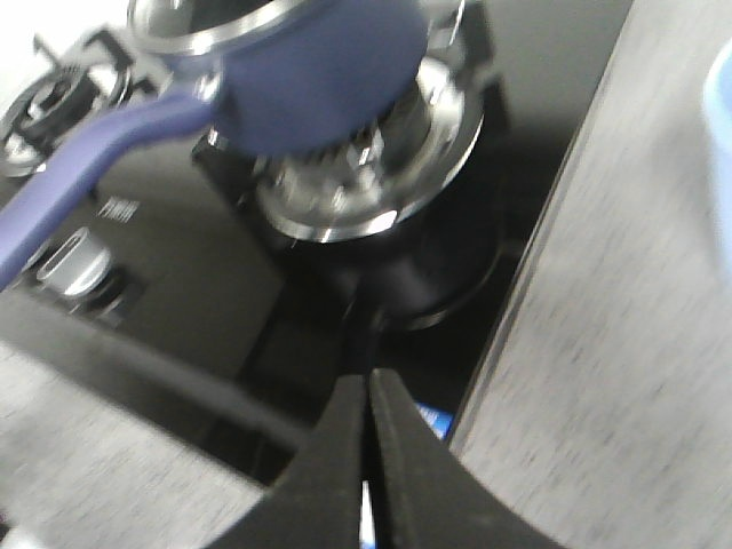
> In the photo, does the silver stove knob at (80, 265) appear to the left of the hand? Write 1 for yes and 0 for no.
1
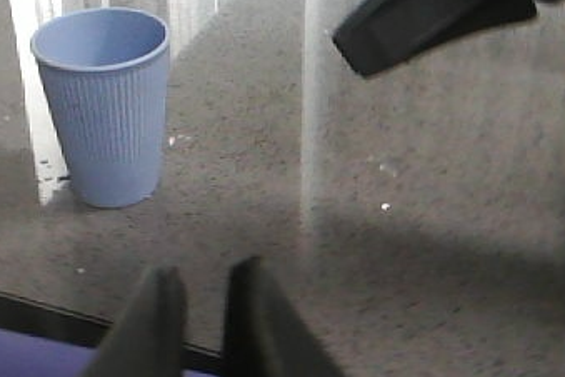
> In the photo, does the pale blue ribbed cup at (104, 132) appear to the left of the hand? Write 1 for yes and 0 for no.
1
